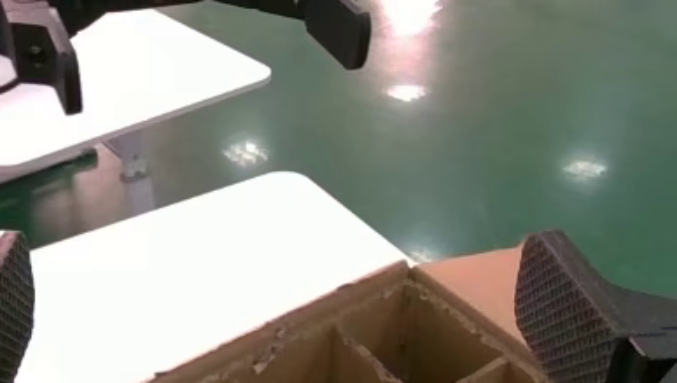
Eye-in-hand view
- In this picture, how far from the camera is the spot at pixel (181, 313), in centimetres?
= 86.6
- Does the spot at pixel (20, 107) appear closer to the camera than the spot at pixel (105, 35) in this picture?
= yes
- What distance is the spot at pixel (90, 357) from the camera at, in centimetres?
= 79.2
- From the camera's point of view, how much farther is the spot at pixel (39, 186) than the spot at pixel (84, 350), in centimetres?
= 113.4
